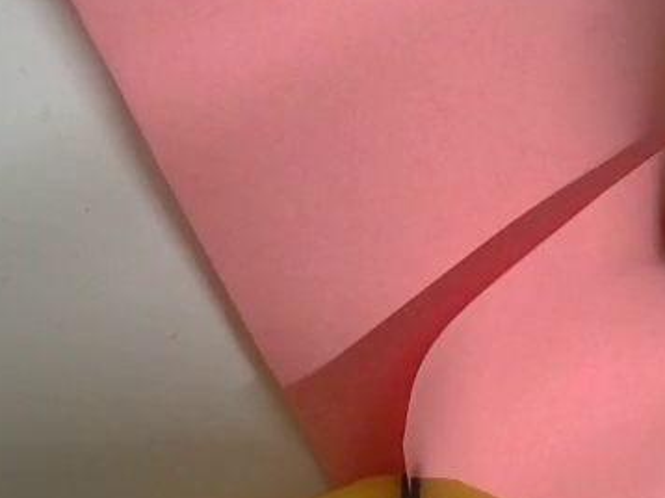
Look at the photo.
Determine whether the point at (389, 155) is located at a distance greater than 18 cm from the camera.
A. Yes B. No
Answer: B
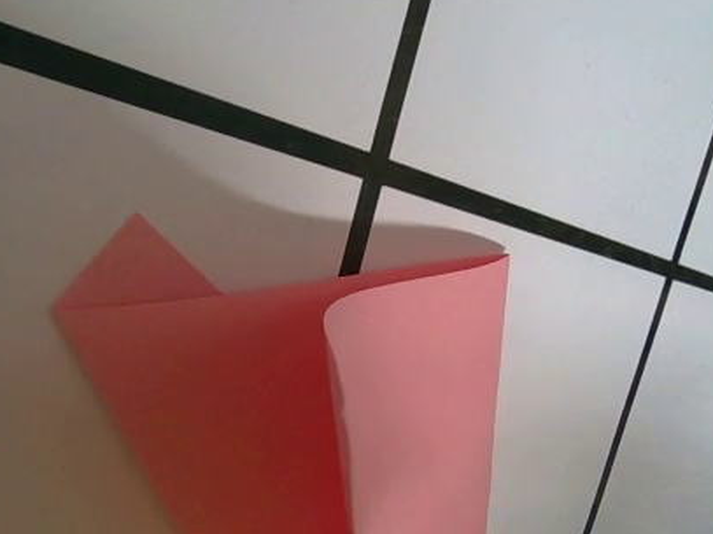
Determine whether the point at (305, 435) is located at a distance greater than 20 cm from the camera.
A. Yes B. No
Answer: B
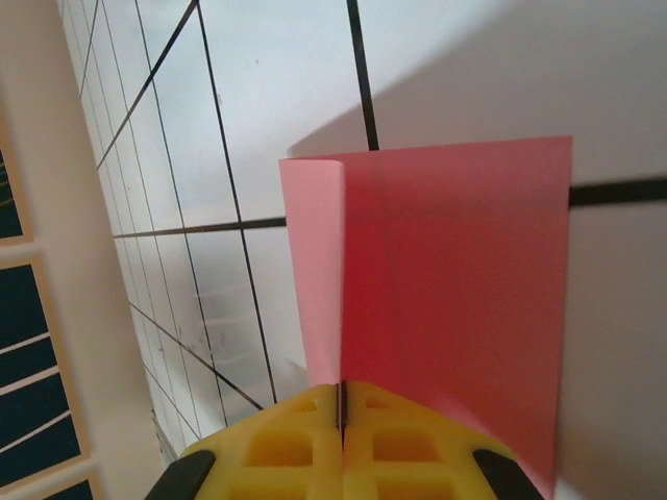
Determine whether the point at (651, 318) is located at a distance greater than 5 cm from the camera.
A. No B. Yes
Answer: B
